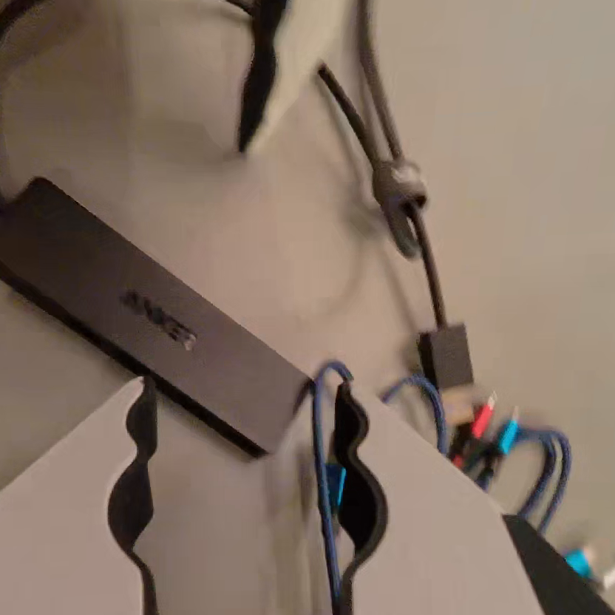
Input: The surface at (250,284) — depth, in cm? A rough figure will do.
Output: Looks like 22cm.
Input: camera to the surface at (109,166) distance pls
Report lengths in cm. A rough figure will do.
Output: That's 21cm.
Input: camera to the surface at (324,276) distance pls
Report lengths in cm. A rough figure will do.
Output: About 23cm from the camera.
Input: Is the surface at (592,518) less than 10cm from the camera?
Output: no
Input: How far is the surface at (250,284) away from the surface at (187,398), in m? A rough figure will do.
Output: The distance is about 0.05m.
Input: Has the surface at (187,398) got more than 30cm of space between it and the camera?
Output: no
